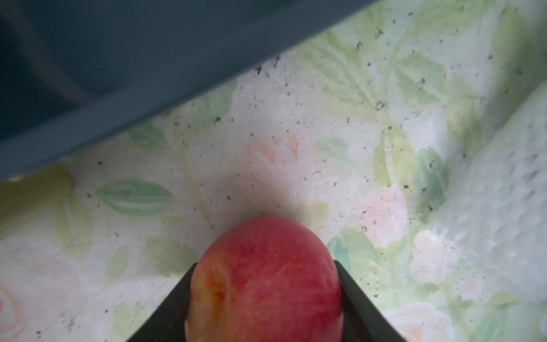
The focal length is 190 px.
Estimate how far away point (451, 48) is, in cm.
10.6
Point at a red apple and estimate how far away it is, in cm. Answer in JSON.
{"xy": [266, 293], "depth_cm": 6.4}
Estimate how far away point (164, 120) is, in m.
0.095
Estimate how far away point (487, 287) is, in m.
0.144
